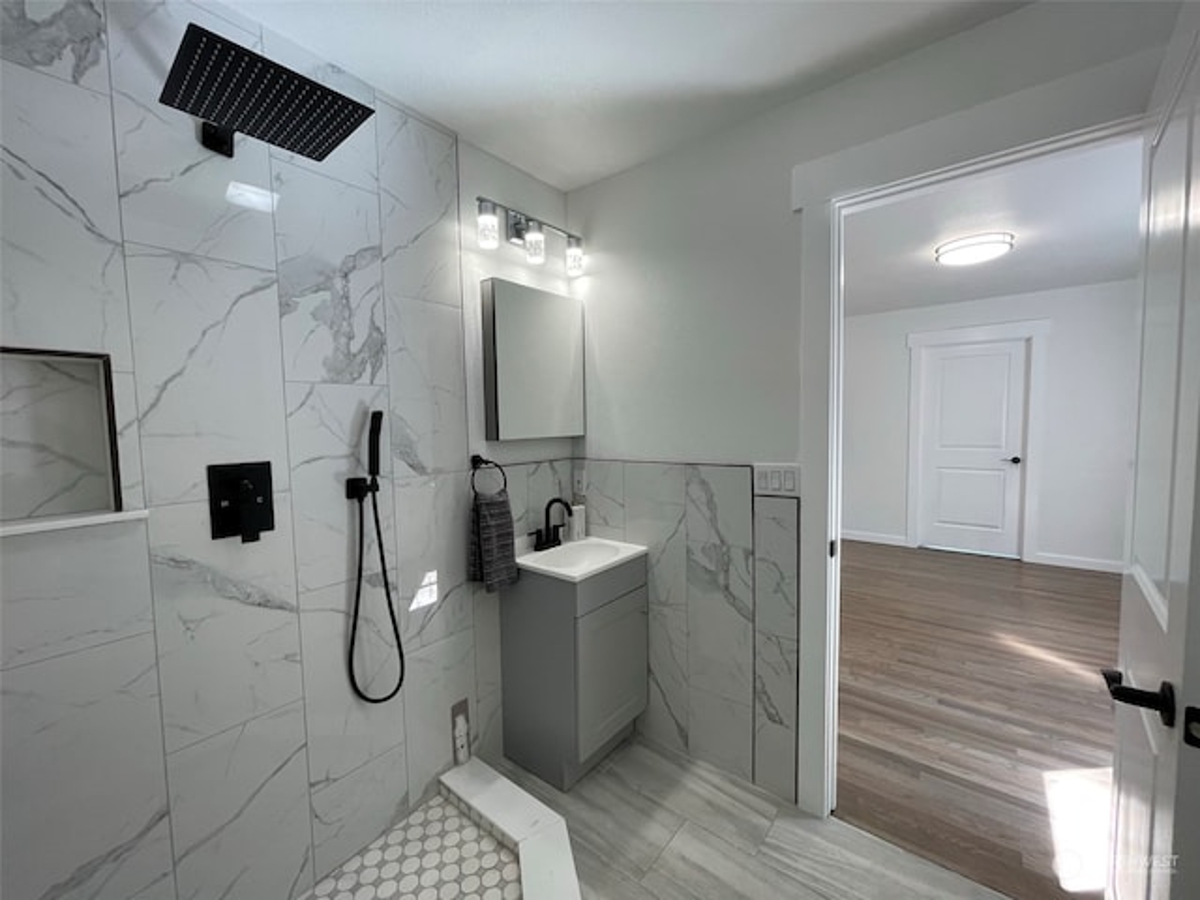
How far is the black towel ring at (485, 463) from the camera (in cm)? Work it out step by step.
Opposite edges: (475, 453), (475, 491)
Real size ≈ 15.3 cm
Apparent size = 491 − 453 = 38 px
Focal length ≈ 480 px
Depth = focal length × real size / apparent size = 480 × 15.3 / 38 = 193.3 cm
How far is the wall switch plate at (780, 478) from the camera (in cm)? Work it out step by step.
Opposite edges: (753, 480), (800, 480)
Real size ≈ 17.4 cm
Apparent size = 800 − 753 = 47 px
Depth = focal length × real size / apparent size = 480 × 17.4 / 47 = 177.7 cm
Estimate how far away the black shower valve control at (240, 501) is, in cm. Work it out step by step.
Opposite edges: (244, 462), (244, 542)
Real size ≈ 22.3 cm
Apparent size = 542 − 462 = 80 px
Depth = focal length × real size / apparent size = 480 × 22.3 / 80 = 133.8 cm
